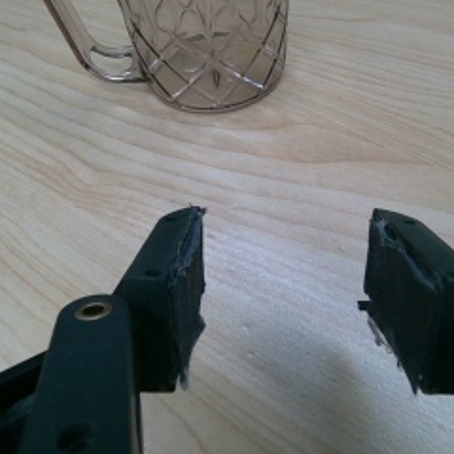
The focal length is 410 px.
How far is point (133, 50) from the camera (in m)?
0.205
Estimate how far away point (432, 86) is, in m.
0.195
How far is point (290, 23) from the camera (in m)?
0.234
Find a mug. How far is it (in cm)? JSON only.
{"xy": [205, 52], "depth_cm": 16.6}
